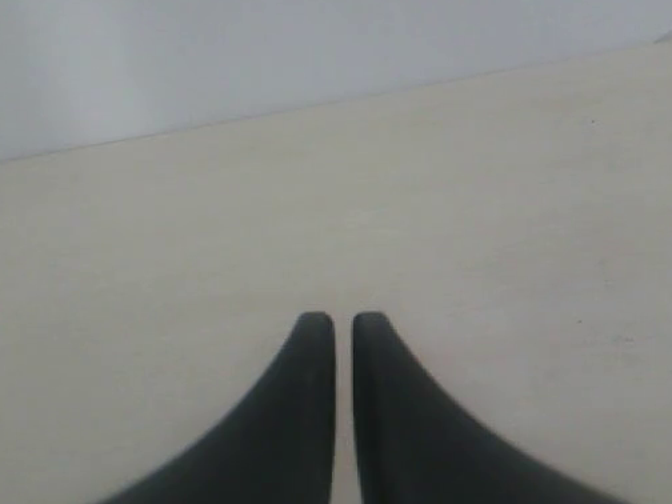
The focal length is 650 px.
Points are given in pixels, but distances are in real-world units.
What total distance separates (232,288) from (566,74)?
1.326 ft

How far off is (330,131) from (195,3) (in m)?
0.17

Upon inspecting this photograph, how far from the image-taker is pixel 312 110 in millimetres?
666

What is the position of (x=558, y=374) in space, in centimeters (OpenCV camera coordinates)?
(11.8, 6.5, 35.6)

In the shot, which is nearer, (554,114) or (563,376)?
(563,376)

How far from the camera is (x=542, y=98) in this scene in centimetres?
60.9

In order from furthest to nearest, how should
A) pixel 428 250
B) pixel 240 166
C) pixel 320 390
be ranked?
pixel 240 166, pixel 428 250, pixel 320 390

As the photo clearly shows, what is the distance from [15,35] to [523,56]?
0.48 meters

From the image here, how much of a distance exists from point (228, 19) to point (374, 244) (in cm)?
27.5

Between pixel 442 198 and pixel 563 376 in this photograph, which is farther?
pixel 442 198

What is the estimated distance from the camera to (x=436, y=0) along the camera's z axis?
1.994 feet

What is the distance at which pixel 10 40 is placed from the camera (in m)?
0.59

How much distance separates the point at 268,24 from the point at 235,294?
0.28 m

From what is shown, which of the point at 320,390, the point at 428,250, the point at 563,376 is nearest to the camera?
the point at 320,390

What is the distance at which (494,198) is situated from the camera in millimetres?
492

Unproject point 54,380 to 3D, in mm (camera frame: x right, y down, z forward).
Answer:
(-173, 78, 416)

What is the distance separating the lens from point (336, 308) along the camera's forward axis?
42.4 cm

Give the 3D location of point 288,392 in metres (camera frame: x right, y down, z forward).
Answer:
(-0.006, 0.018, 0.087)

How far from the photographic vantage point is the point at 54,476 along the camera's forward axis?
360mm

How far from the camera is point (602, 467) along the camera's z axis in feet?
1.02

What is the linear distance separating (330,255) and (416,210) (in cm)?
7.9

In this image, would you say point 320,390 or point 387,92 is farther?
point 387,92

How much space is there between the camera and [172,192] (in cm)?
57.4
